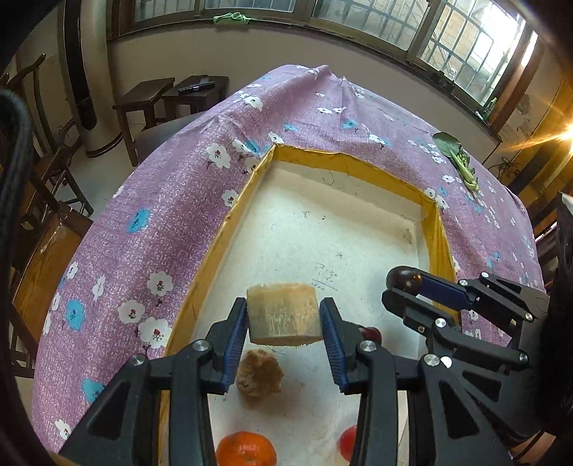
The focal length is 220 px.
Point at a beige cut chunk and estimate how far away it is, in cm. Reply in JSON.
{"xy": [283, 311], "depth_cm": 9.8}
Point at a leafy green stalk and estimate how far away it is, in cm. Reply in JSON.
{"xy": [446, 143], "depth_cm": 38.6}
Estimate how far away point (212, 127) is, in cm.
17.9
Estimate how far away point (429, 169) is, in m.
0.32
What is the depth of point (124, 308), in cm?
11.2
